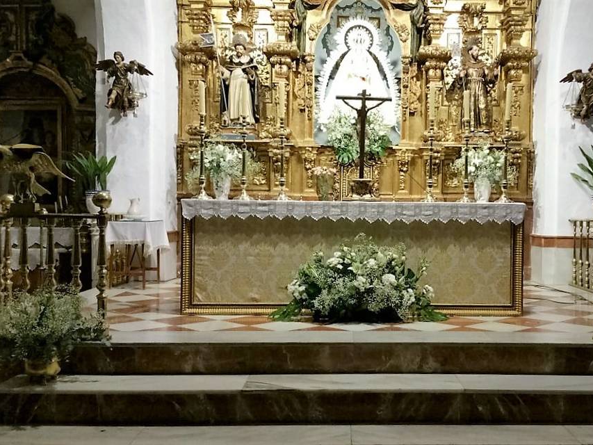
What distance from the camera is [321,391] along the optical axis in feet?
14.7

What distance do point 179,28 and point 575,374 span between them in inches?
285

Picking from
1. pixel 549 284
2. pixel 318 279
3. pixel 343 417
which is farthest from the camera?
pixel 549 284

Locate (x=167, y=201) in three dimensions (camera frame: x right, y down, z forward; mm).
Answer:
(-1876, -310, 9121)

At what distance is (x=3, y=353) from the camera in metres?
4.52

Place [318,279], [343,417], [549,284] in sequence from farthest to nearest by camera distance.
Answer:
[549,284]
[318,279]
[343,417]

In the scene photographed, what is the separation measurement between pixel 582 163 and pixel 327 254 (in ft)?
14.8

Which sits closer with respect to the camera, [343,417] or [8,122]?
[343,417]

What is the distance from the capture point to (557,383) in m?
4.63

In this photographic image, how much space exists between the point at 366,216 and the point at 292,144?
11.0 feet

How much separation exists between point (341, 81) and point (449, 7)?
2.00 m

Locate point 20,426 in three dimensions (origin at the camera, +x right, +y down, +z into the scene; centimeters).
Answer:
(-195, 145, 445)

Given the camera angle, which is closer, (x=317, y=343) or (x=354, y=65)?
(x=317, y=343)

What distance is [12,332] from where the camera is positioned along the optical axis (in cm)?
450

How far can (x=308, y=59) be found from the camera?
366 inches

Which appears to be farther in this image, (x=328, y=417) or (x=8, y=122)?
(x=8, y=122)

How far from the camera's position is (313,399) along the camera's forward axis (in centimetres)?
447

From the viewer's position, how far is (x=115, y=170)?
8.45 meters

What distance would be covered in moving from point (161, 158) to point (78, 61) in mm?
2352

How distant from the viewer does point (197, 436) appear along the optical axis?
4.24 m

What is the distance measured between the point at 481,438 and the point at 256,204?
3000mm

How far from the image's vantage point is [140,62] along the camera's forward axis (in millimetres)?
8454

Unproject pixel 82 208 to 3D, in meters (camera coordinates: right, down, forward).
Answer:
(-3.31, -0.21, 9.70)
